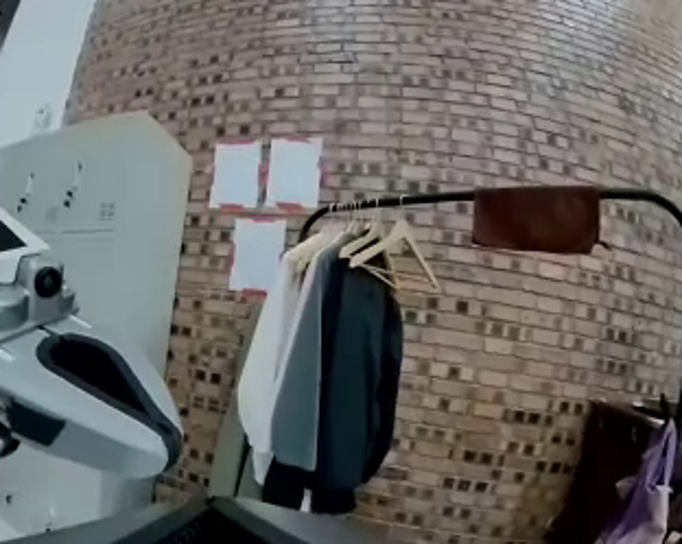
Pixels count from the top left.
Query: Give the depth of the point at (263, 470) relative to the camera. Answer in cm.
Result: 74.5cm.
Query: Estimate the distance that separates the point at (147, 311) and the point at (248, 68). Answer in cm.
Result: 121.8cm.
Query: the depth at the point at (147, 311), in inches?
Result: 42.8in.
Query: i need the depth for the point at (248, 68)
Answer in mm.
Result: 1457mm.
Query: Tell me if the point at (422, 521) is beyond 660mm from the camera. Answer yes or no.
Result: Yes.
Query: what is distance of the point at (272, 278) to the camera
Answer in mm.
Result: 1309mm.
